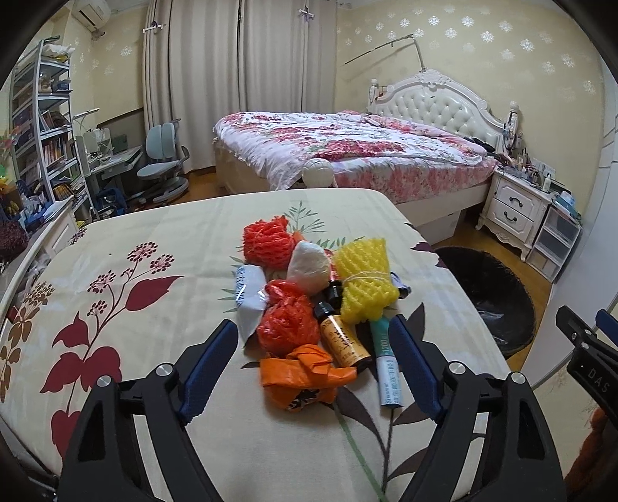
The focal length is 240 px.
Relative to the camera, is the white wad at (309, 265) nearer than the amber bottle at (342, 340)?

No.

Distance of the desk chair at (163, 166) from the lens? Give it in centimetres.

Approx. 183.8 centimetres.

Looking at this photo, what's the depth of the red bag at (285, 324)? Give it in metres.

Approx. 0.168 metres.

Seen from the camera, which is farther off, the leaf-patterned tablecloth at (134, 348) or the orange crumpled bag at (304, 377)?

The leaf-patterned tablecloth.

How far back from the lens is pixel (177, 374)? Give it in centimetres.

Approx. 6.9 centimetres.

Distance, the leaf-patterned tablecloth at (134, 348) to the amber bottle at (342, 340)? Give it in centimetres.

Approx. 20.4 centimetres.

